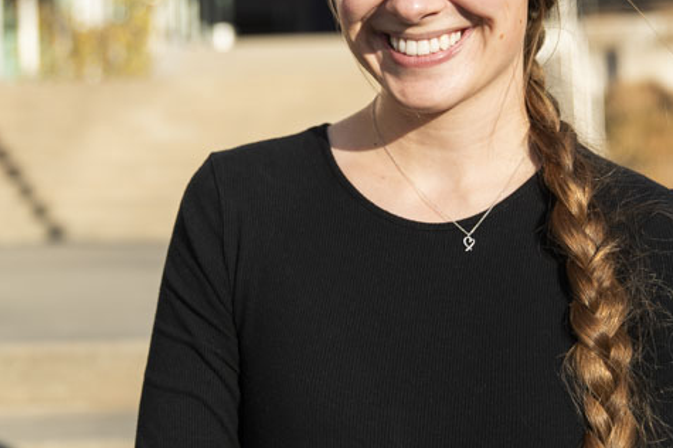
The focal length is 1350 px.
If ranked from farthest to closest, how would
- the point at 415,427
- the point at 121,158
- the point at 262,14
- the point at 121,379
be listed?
the point at 262,14, the point at 121,158, the point at 121,379, the point at 415,427

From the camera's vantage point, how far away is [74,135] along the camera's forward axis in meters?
11.3

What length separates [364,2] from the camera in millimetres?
1419

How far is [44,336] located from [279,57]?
34.9 feet

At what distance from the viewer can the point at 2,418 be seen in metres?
4.02

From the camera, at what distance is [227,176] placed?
1.51 metres

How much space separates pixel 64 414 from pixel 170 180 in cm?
618

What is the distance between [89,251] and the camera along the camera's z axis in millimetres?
8239

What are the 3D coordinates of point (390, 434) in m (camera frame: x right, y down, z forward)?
(0.06, 0.22, 1.43)

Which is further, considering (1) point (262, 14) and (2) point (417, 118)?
(1) point (262, 14)

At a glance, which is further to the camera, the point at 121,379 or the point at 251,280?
the point at 121,379

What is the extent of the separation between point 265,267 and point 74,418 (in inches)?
105

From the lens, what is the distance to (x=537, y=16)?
1574 millimetres

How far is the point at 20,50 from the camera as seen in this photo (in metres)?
16.2

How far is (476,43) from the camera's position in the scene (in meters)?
1.45

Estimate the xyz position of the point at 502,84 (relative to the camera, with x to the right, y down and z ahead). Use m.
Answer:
(0.19, -0.16, 1.53)

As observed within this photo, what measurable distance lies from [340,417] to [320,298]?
5.0 inches

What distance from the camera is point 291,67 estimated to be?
1358cm

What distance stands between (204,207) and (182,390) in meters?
0.20

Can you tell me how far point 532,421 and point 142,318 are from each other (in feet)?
11.4

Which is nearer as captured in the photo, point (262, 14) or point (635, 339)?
point (635, 339)

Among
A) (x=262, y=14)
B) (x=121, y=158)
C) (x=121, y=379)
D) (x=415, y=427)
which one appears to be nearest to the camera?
(x=415, y=427)

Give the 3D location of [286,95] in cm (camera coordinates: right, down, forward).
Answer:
(-44, -115, 1209)
